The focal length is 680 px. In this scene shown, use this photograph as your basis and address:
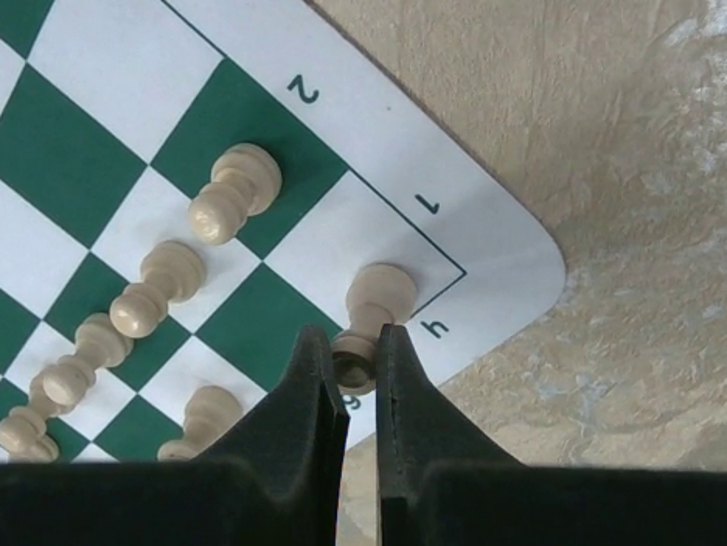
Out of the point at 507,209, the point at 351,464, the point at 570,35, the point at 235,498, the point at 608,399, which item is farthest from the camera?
the point at 608,399

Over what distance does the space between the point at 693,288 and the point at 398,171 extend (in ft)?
0.23

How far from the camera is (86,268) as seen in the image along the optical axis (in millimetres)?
191

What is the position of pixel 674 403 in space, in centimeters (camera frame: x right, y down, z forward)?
(7.8, 3.3, 16.9)

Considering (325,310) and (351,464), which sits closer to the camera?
(351,464)

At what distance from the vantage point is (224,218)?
148 mm

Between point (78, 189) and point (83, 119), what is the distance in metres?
0.02

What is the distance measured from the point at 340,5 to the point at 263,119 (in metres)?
0.03

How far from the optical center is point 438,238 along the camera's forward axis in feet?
0.52

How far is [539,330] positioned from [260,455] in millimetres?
105

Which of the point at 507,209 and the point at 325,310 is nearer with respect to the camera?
the point at 507,209

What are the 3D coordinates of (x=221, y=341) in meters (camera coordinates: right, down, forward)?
(-0.041, 0.020, 0.194)

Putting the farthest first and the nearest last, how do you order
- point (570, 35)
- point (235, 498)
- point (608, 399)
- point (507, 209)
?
1. point (608, 399)
2. point (507, 209)
3. point (570, 35)
4. point (235, 498)

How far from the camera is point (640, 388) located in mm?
169

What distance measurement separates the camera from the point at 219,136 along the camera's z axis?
15.8 centimetres

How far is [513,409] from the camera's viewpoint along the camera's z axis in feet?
0.60

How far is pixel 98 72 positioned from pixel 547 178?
4.16 inches

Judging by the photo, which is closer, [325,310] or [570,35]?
[570,35]

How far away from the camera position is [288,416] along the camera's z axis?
92 mm

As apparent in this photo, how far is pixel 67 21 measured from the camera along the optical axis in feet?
0.50

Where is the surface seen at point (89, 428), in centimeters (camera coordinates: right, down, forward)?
(-9.4, 5.3, 23.1)

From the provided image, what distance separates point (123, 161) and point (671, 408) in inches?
5.96

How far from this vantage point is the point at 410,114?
5.69 inches
